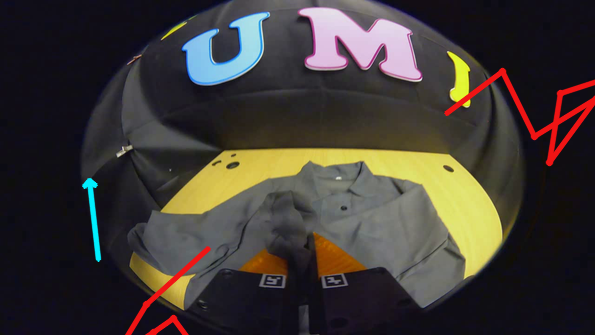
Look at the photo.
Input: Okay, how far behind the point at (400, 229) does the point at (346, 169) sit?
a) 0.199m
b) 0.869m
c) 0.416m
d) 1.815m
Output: a) 0.199m
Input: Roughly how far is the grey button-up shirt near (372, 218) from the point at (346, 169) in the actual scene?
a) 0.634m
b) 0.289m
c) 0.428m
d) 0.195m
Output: d) 0.195m
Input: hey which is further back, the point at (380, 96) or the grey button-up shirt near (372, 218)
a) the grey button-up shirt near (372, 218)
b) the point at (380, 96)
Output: b) the point at (380, 96)
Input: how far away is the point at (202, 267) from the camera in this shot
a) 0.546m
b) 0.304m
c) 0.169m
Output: c) 0.169m
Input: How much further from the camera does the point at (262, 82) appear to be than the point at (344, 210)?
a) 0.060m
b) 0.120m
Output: a) 0.060m
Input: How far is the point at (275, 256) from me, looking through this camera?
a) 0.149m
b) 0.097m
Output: b) 0.097m
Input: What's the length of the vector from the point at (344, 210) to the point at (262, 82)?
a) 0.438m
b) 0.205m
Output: a) 0.438m
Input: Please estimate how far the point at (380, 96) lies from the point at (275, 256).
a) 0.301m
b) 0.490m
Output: b) 0.490m
